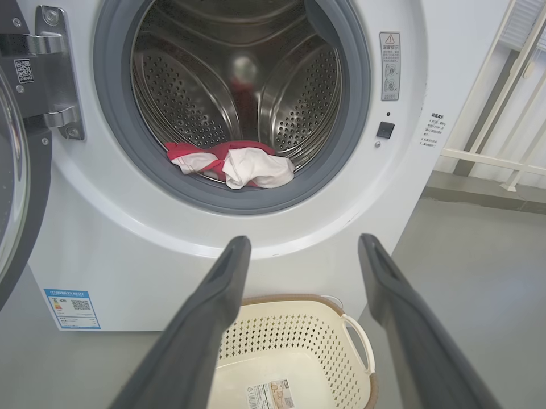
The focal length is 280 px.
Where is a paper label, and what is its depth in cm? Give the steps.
Position in the image: (273, 392)
Endpoints: (247, 394), (290, 394)
Size in the image = 290 - 247 = 43 px
Physical size ≈ 8.1 cm
Distance = focal length * physical size / size in the image = 280 * 8.1 / 43 = 52.7 cm
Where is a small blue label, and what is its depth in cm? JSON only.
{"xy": [71, 304], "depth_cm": 47.2}
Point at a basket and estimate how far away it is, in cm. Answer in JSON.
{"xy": [292, 365], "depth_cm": 57.2}
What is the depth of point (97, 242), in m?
0.406
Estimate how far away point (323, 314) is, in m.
0.555
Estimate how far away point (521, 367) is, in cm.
69.3
